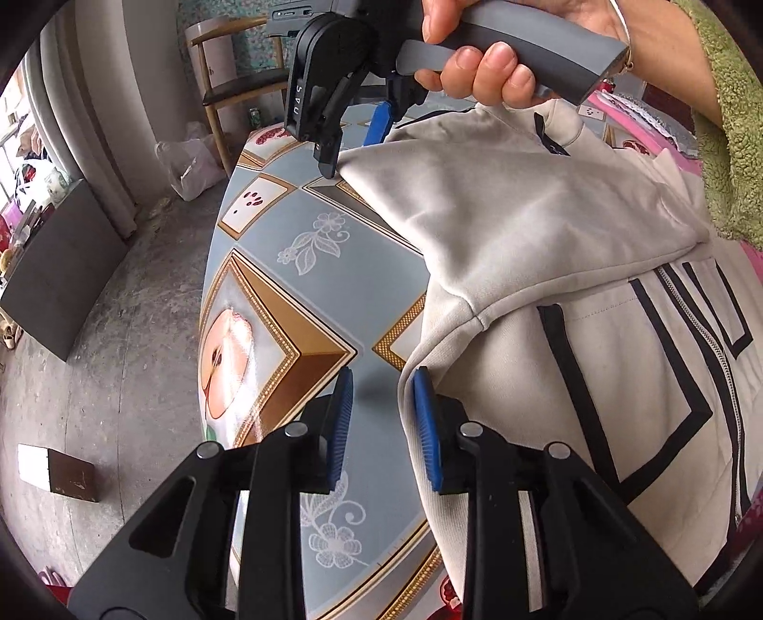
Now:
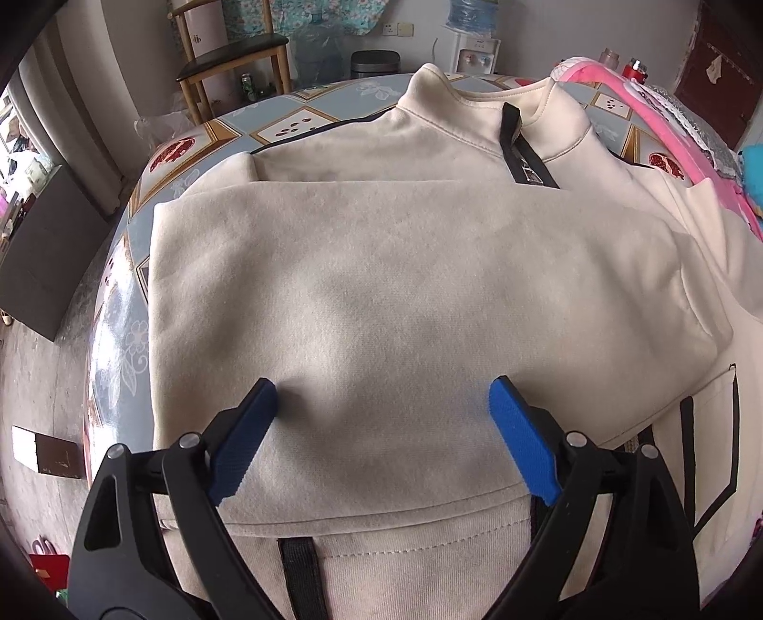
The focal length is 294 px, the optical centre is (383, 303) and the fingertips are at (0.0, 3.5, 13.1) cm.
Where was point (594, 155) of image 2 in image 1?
[590, 142]
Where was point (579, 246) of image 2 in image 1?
[603, 184]
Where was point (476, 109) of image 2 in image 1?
[520, 115]
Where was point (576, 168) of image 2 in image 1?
[582, 150]
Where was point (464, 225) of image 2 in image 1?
[546, 174]
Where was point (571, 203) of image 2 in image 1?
[590, 165]
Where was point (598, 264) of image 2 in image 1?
[615, 192]
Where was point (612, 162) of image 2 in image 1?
[602, 146]
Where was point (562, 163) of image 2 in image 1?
[573, 147]
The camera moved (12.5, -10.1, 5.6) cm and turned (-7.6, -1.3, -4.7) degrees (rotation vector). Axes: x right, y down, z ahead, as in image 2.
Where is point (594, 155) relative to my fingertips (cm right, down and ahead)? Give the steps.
In image 1: (590, 142)
Lens distortion: too large to triangulate
Depth by eye ≈ 18.3 cm
Right of the camera ≈ 18.5 cm
Down from the camera ≈ -13.0 cm
Offset = (right, down, depth) − fingertips = (18.5, -13.0, 18.3) − (0.0, 3.5, 13.1) = (18.5, -16.5, 5.2) cm
If I closed now, would that point be between the fingertips? no
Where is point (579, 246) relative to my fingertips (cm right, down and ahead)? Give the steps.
In image 1: (603, 184)
Lens distortion: too large to triangulate
Depth by eye ≈ 14.7 cm
Right of the camera ≈ 11.9 cm
Down from the camera ≈ -3.5 cm
Offset = (right, down, depth) − fingertips = (11.9, -3.5, 14.7) − (0.0, 3.5, 13.1) = (11.9, -7.0, 1.6) cm
If I closed now, would that point be between the fingertips? no
